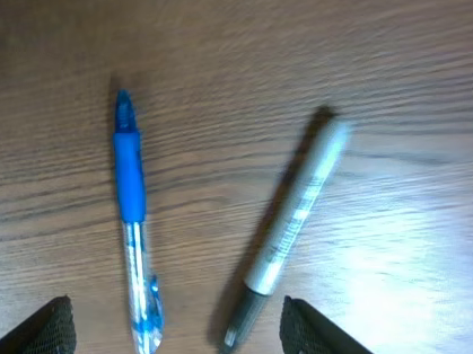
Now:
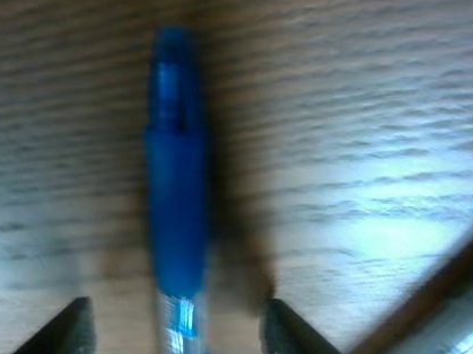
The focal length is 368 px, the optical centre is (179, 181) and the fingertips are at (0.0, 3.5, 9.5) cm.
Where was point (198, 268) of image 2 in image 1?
[143, 206]
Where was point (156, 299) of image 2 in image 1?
[121, 231]
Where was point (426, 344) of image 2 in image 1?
[265, 250]
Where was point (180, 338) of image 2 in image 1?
[134, 252]
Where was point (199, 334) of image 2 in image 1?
[145, 250]
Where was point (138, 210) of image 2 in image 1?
[110, 179]
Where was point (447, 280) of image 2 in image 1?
[273, 214]
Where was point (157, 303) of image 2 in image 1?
[122, 234]
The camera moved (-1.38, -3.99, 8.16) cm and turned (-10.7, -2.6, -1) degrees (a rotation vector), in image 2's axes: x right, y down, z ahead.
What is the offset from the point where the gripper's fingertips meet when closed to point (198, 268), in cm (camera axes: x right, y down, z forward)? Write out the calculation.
In image 1: (143, 206)
Lens distortion: small
Corrected for the turn = (143, 206) rotated by (10.7, 2.6, 1) degrees = (160, 137)
Parallax in y = 137 - 268 = -131 px
Pixels from centre = 137 - 181 = -44 px
Depth = (focal length * move down - pixels from centre * move ahead) / parallax = (368 * (-3.99) - (-44) * 8.16) / (-131) = (-1468.32 - (-359.04)) / (-131) = -1109.28 / (-131) = 8.5 cm
Right of the camera = (x - centre x) * depth / focal length = (198 - 179) * 8.5 / 368 = 0.4 cm
Down from the camera = (y - centre y) * depth / focal length = (268 - 181) * 8.5 / 368 = 2.0 cm
From the fingertips = (right, down, depth) - fingertips = (0.4, 2.0, 8.5) - (0.0, 3.5, 9.5) = (0.4, -1.5, -1.0) cm
Would the fingertips close on that exact spot? maybe
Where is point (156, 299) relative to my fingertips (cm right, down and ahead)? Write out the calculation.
In image 1: (121, 231)
Lens distortion: small
Corrected for the turn = (121, 231) rotated by (10.7, 2.6, 1) degrees = (138, 161)
Parallax in y = 161 - 299 = -138 px
Pixels from centre = 161 - 181 = -20 px
Depth = (focal length * move down - pixels from centre * move ahead) / parallax = (368 * (-3.99) - (-20) * 8.16) / (-138) = (-1468.32 - (-163.2)) / (-138) = -1305.12 / (-138) = 9.5 cm
Right of the camera = (x - centre x) * depth / focal length = (156 - 179) * 9.5 / 368 = -0.6 cm
Down from the camera = (y - centre y) * depth / focal length = (299 - 181) * 9.5 / 368 = 3.0 cm
From the fingertips = (right, down, depth) - fingertips = (-0.6, 3.0, 9.5) - (0.0, 3.5, 9.5) = (-0.6, -0.5, 0.0) cm
Would the fingertips close on that exact spot? yes
